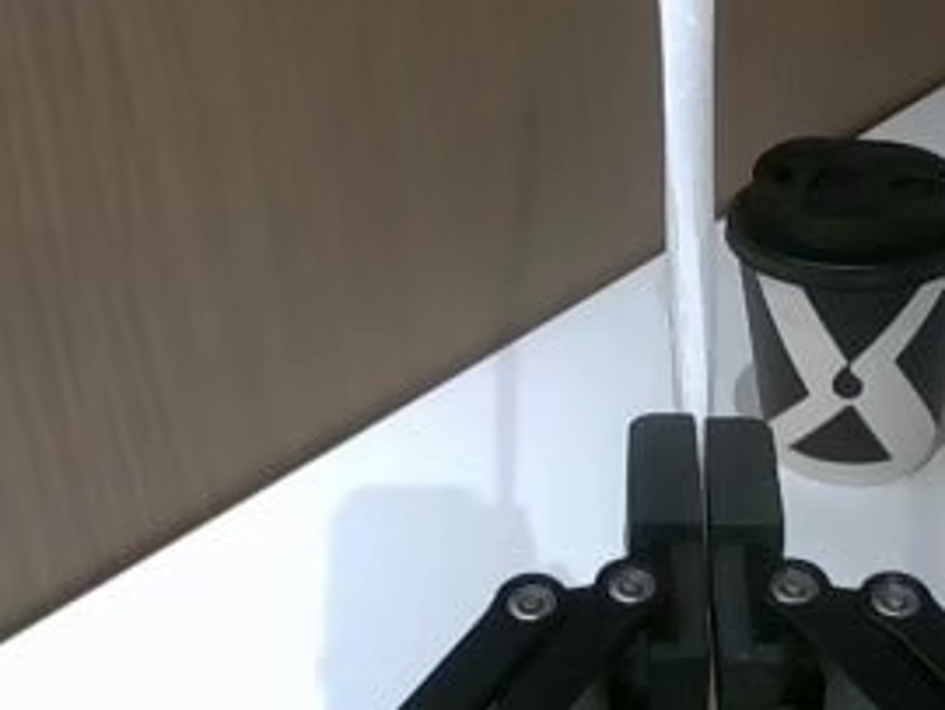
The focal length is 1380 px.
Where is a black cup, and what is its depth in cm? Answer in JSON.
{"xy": [855, 239], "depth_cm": 45.3}
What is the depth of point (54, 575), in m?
0.454
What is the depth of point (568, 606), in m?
0.154
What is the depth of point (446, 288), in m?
0.571
